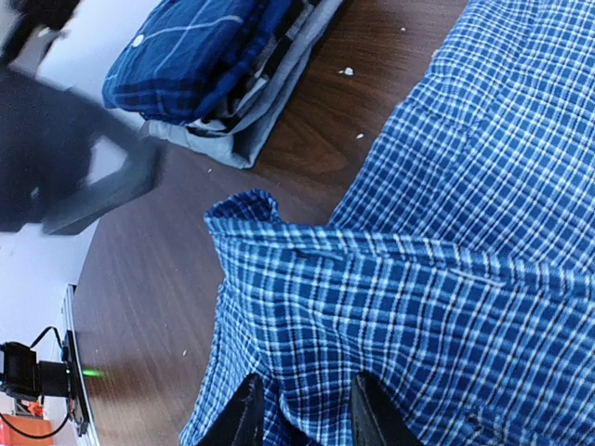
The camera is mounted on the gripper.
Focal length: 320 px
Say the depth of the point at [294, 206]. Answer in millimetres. It's roughly 188 millimetres from the lens.
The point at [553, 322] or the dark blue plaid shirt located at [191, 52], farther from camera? I'd go with the dark blue plaid shirt located at [191, 52].
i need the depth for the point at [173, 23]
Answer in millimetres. Looks like 189 millimetres.
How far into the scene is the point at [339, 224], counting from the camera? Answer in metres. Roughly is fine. Depth: 0.14 metres.
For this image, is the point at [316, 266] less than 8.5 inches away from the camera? yes
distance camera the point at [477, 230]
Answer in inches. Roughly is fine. I'd say 4 inches.
